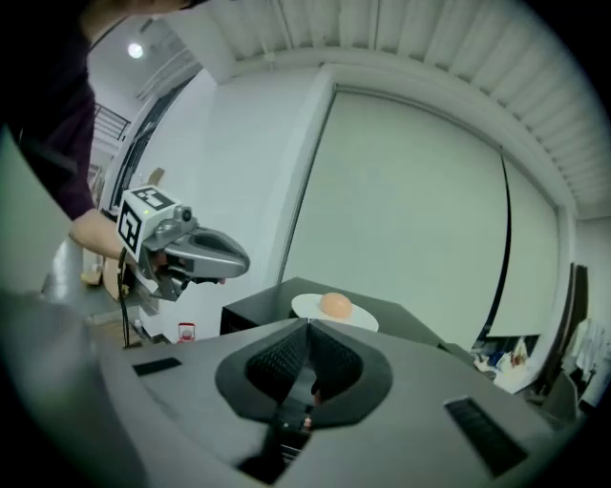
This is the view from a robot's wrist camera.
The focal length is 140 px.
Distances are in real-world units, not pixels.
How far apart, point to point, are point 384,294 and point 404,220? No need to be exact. About 0.45m.
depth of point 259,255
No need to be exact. About 0.69m.
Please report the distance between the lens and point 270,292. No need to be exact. About 0.31m.
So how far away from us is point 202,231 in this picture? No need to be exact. About 0.19m.
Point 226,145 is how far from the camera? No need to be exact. About 0.78m.
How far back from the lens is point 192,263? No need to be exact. About 0.14m.
